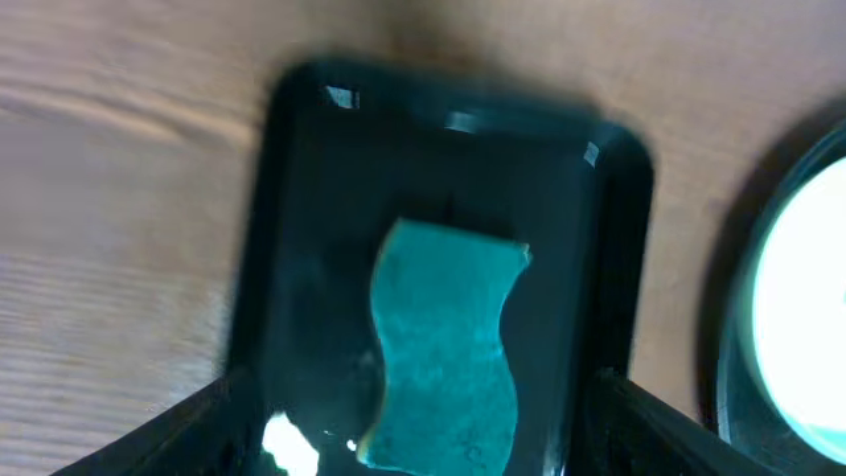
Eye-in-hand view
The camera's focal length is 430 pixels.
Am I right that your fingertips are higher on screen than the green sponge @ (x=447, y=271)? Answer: No
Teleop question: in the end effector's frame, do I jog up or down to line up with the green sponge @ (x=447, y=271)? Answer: Down
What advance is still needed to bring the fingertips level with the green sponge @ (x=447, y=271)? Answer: 0.101 m
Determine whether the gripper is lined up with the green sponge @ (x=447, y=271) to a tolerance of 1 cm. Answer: No
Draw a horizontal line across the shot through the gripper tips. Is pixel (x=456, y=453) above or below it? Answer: Below
